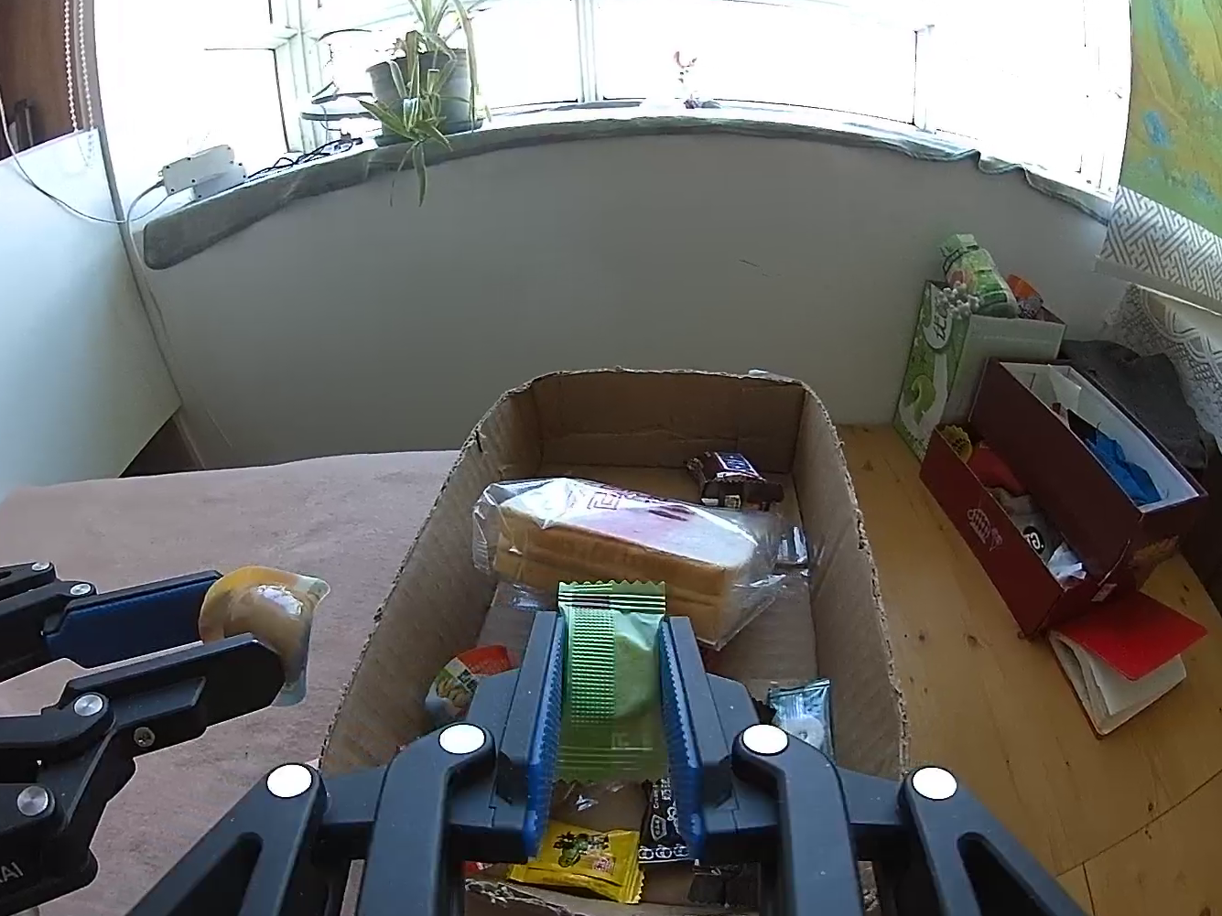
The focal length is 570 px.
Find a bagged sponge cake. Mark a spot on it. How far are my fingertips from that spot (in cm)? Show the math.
Where the fingertips would meet: at (608, 644), depth ≈ 12.9 cm
Bagged sponge cake: at (629, 544), depth ≈ 20.0 cm
Ahead = object depth − fingertip depth = 20.0 − 12.9 = 7.1 cm
Right of the fingertips ≈ 0.8 cm
Down from the fingertips ≈ -1.7 cm
Distance = √(ahead² + right² + down²) = √(7.1² + 0.8² + (-1.7)²) = 7.3 cm
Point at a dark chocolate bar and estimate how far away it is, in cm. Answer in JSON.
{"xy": [729, 475], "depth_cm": 26.4}
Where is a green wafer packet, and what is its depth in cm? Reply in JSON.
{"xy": [611, 672], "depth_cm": 11.8}
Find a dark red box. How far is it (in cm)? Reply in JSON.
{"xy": [1050, 507], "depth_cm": 50.3}
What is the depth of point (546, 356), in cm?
73.6
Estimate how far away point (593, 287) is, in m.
0.679
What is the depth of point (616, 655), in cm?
12.0
